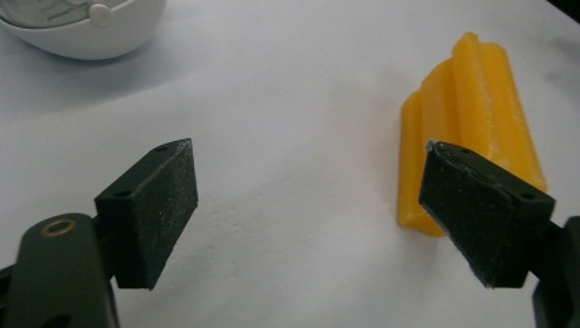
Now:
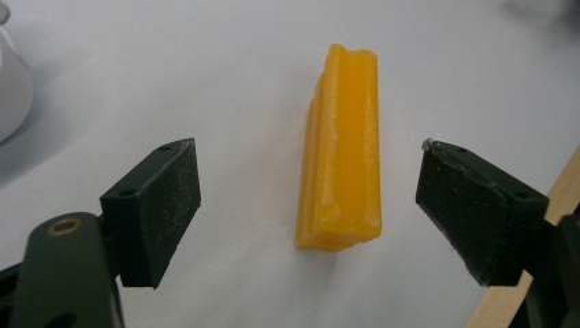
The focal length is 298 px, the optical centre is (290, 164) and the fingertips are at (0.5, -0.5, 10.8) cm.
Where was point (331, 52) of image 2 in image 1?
[465, 40]
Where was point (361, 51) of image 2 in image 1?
[491, 44]
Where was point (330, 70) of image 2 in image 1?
[466, 54]
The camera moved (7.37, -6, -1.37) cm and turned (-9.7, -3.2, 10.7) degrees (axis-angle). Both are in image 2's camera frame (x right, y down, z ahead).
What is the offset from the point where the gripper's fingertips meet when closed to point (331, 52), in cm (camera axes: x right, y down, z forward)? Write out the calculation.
In image 1: (465, 40)
Lens distortion: small
Corrected for the turn = (465, 40) rotated by (9.7, 3.2, -10.7) degrees = (473, -68)
Shift in x = 473 − 331 = 142 px
Pixels from centre = 473 − 290 = 183 px
Depth = (focal length × move right − pixels from centre × move ahead) ÷ shift = (298 × 7.37 − 183 × (-1.37)) ÷ 142 = (2196.26 − (-250.71)) ÷ 142 = 2446.97 ÷ 142 = 17.2 cm
Right of the camera = (x − centre x) × depth ÷ focal length = (331 − 290) × 17.2 ÷ 298 = 2.4 cm
Down from the camera = (y − centre y) × depth ÷ focal length = (52 − 164) × 17.2 ÷ 298 = -6.5 cm
Offset = (right, down, depth) − fingertips = (2.4, -6.5, 17.2) − (0.5, -0.5, 10.8) = (1.9, -6.0, 6.4) cm
Between the fingers? no
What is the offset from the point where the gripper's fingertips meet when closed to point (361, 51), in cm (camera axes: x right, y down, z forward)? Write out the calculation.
In image 1: (491, 44)
Lens distortion: small
Corrected for the turn = (491, 44) rotated by (9.7, 3.2, -10.7) degrees = (504, -70)
Shift in x = 504 − 361 = 143 px
Pixels from centre = 504 − 290 = 214 px
Depth = (focal length × move right − pixels from centre × move ahead) ÷ shift = (298 × 7.37 − 214 × (-1.37)) ÷ 143 = (2196.26 − (-293.18)) ÷ 143 = 2489.44 ÷ 143 = 17.4 cm
Right of the camera = (x − centre x) × depth ÷ focal length = (361 − 290) × 17.4 ÷ 298 = 4.1 cm
Down from the camera = (y − centre y) × depth ÷ focal length = (51 − 164) × 17.4 ÷ 298 = -6.6 cm
Offset = (right, down, depth) − fingertips = (4.1, -6.6, 17.4) − (0.5, -0.5, 10.8) = (3.6, -6.1, 6.6) cm
Between the fingers? no
